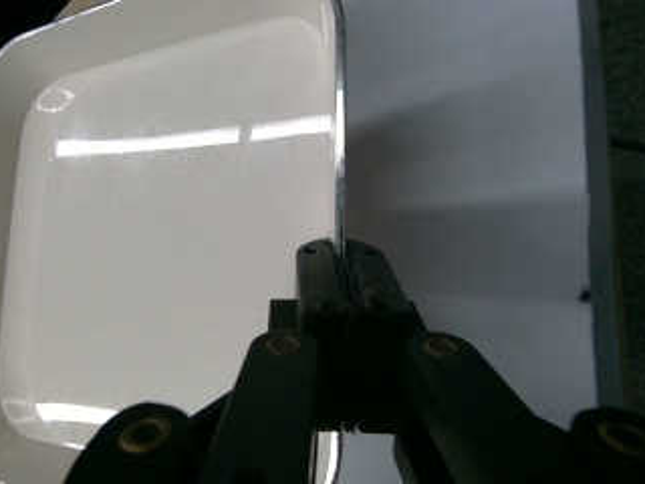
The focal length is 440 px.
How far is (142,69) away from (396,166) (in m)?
0.134

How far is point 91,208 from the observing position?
0.199 meters

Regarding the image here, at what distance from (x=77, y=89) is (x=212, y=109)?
0.091m

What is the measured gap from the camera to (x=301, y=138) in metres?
0.168

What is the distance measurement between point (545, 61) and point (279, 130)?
0.092 meters

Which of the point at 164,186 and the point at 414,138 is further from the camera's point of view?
the point at 164,186

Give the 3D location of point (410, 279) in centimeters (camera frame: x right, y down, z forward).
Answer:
(2.7, 1.2, 13.9)

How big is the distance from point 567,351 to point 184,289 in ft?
0.425

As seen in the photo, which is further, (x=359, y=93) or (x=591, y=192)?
(x=359, y=93)

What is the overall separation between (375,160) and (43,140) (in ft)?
0.597

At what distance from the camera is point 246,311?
0.527ft

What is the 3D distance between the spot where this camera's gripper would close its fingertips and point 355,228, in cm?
4.3

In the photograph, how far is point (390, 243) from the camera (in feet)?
0.478

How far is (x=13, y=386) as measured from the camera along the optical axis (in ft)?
0.636

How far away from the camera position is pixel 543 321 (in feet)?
0.380

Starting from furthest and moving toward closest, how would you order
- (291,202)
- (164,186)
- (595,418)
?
(164,186) > (291,202) > (595,418)

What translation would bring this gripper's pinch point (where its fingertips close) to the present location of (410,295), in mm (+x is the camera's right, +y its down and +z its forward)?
(26, 10, 26)

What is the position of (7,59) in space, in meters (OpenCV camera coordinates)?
(-0.155, -0.090, 0.204)

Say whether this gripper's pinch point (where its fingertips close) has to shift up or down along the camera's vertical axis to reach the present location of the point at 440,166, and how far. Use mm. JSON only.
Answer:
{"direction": "up", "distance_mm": 30}

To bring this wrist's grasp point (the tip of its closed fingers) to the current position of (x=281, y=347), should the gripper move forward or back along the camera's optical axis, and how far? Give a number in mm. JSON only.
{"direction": "back", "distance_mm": 44}

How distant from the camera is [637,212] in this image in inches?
27.73

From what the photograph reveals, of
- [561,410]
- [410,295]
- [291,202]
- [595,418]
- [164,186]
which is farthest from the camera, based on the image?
[164,186]

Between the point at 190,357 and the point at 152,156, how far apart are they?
9.0cm

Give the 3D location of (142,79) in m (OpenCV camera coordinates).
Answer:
(-0.085, -0.077, 0.201)

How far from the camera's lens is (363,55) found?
164mm

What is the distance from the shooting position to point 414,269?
13.9 centimetres

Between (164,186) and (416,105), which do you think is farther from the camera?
(164,186)
